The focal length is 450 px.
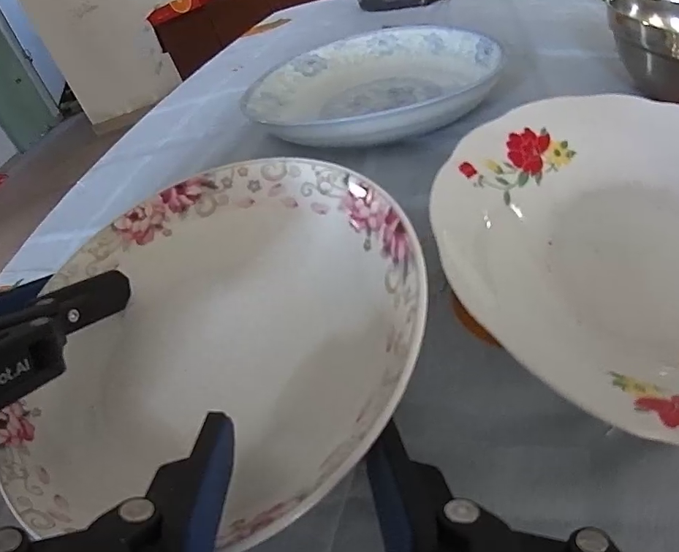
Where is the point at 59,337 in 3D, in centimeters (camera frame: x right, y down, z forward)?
(-8.5, 1.8, 11.7)

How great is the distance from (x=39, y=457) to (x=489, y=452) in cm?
15.4

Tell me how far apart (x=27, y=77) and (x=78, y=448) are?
20.405 feet

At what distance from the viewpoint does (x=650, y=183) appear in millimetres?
166

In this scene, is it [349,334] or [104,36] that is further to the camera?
[104,36]

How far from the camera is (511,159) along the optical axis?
0.574ft

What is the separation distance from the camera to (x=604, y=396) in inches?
3.49

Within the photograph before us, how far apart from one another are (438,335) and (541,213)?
0.229 feet

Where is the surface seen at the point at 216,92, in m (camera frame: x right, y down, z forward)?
(-0.124, -0.195, 0.430)

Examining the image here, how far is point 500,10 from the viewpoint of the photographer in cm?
42.8

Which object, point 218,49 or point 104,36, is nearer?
point 218,49

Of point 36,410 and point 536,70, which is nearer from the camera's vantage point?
point 36,410

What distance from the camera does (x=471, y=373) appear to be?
0.444 feet

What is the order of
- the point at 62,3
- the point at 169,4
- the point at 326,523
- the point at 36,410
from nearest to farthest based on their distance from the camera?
1. the point at 326,523
2. the point at 36,410
3. the point at 169,4
4. the point at 62,3

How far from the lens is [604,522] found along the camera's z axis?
0.090 metres

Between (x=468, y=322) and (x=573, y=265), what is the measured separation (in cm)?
4.7

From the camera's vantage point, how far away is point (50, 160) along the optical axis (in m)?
3.716

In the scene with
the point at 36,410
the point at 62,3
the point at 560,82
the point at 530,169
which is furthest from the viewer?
the point at 62,3

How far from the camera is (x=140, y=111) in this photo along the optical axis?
3.303m

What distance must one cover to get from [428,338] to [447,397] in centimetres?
2.3

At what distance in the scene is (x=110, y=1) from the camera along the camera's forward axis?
8.476 feet

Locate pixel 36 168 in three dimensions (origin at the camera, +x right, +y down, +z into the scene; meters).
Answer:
(-3.046, -1.180, 3.742)

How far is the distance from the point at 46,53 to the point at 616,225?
6.068 meters
